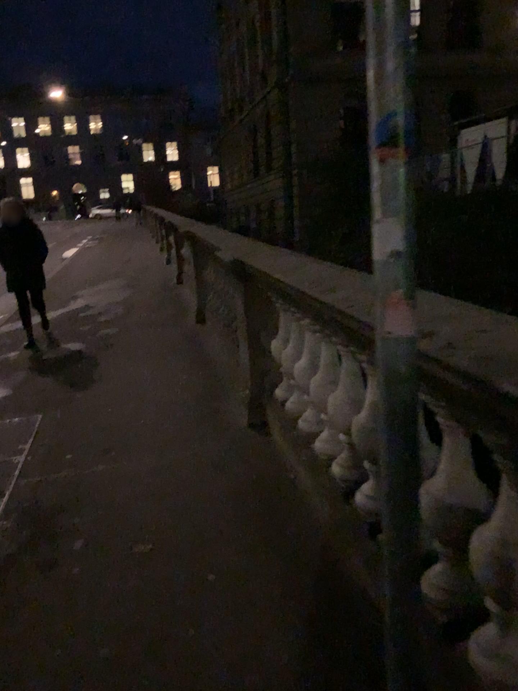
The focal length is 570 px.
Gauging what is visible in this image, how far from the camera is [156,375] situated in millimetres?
4762

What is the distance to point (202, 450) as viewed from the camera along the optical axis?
330 centimetres

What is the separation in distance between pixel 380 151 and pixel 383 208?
0.30 feet

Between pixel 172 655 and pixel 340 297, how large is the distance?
1269 mm

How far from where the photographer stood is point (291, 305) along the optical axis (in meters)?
2.70

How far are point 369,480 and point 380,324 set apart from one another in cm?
108

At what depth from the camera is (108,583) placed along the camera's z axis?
221cm

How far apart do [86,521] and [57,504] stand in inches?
10.5

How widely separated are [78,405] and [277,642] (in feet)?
9.23

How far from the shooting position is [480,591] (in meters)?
1.35

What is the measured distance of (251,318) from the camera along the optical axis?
3570mm

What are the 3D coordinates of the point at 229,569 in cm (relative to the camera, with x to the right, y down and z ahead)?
(-11, 90, 222)

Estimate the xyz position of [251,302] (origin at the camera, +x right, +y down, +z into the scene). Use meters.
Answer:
(-0.04, -0.22, 3.52)

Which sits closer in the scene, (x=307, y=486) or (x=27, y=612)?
(x=27, y=612)

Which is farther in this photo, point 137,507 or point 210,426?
point 210,426

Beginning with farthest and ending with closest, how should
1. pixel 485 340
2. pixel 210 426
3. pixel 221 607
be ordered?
pixel 210 426 > pixel 221 607 > pixel 485 340

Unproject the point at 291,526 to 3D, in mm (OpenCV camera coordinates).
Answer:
(145, 814, 2475)

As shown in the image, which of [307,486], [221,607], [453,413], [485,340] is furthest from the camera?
[307,486]

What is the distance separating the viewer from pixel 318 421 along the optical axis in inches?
104

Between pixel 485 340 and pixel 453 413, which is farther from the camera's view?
pixel 453 413

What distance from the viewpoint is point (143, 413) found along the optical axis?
3.95m

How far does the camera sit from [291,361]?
293 centimetres

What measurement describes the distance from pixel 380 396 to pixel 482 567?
0.54 m
